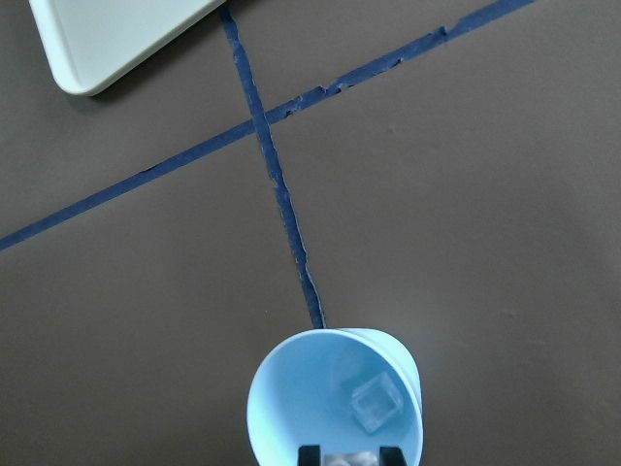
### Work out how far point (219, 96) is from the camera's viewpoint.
I'd estimate 31.7 cm.

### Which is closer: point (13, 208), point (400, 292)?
That would be point (400, 292).

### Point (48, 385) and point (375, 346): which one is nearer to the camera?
It's point (375, 346).

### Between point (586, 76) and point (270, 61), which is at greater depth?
Point (270, 61) is further away.

